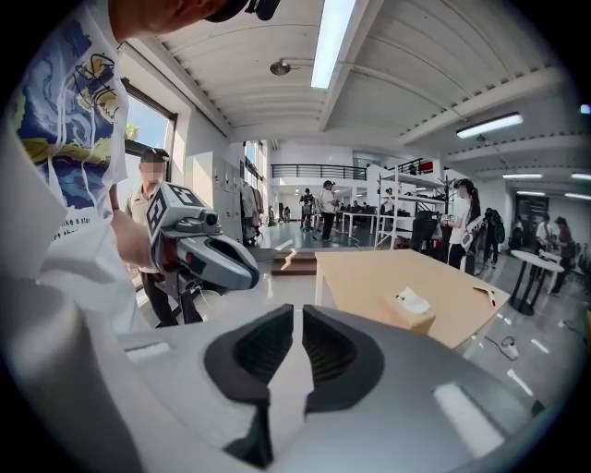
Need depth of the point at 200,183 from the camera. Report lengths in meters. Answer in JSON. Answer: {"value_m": 1.40}
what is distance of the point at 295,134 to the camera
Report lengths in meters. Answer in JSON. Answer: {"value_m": 2.29}
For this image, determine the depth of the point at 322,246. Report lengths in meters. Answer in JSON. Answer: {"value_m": 3.16}
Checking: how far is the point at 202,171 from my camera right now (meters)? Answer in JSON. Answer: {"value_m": 1.37}
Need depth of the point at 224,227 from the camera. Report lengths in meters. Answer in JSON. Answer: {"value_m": 1.72}
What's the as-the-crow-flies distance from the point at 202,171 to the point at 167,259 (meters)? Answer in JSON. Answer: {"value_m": 1.73}
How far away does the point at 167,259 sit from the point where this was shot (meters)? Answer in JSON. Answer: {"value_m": 0.15}
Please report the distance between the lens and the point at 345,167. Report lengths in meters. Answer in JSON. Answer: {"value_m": 4.79}
